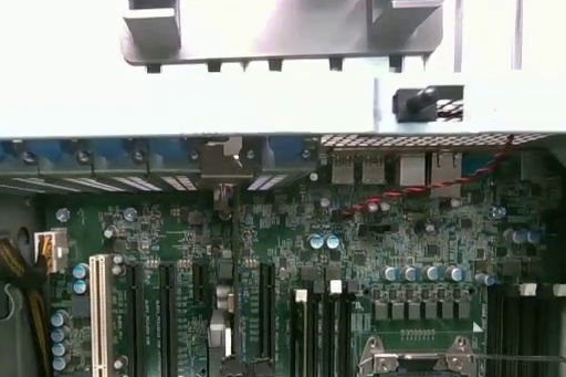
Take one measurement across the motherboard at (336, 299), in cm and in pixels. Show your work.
True size ≈ 28.8 cm
Edge pixels: (50, 289), (507, 305)
Apparent size = √((507 - 50)² + (305 - 289)²) = 457 px
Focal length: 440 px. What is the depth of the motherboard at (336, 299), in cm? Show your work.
Distance from the camera = focal length × true size / apparent size = 440 × 28.8 / 457 = 27.7 cm
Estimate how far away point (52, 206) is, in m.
0.271
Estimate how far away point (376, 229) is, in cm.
26.4
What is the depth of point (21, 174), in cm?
16.3
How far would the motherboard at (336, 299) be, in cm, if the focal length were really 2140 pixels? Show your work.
Distance from the camera = focal length × true size / apparent size = 2140 × 28.8 / 457 = 134.9 cm
